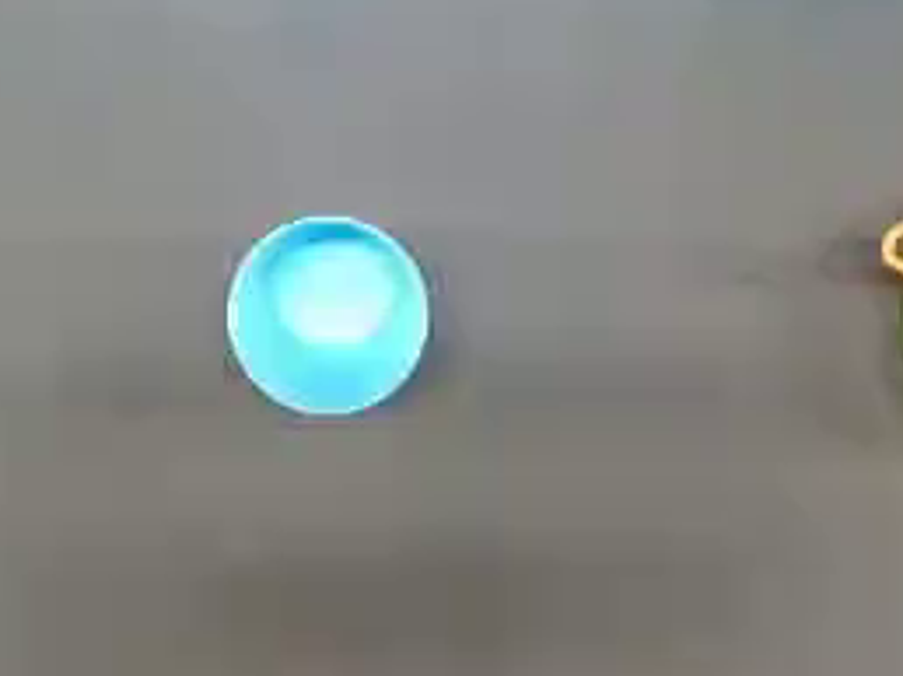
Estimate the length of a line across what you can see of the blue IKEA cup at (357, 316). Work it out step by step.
Physical size: about 8.1 cm
Edge pixels: (225, 316), (432, 316)
Size in pixels = 432 - 225 = 207 px
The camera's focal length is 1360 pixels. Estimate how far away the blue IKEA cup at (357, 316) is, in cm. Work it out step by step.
Distance from the camera = focal length * physical size / size in pixels = 1360 * 8.1 / 207 = 53.2 cm
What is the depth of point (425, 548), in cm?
62.7
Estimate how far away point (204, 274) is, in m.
0.595
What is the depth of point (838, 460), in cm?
62.3
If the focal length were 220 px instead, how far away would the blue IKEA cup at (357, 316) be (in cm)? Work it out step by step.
Distance from the camera = focal length * physical size / size in pixels = 220 * 8.1 / 207 = 8.6 cm
